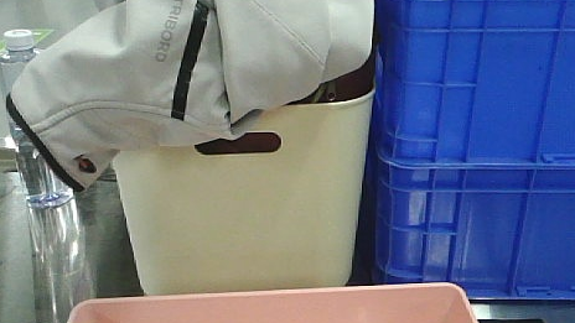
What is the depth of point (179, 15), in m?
0.414
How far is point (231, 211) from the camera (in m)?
0.578
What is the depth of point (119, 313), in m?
0.507
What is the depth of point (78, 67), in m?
0.433
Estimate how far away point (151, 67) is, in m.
0.418
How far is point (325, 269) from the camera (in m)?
0.619
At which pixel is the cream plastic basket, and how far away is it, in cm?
(291, 215), 58.6 cm
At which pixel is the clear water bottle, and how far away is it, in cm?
(19, 51), 74.3 cm
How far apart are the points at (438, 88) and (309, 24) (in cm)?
15.8
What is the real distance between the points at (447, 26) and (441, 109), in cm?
7.6
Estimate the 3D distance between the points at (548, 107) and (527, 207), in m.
0.107
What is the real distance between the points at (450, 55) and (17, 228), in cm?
58.7
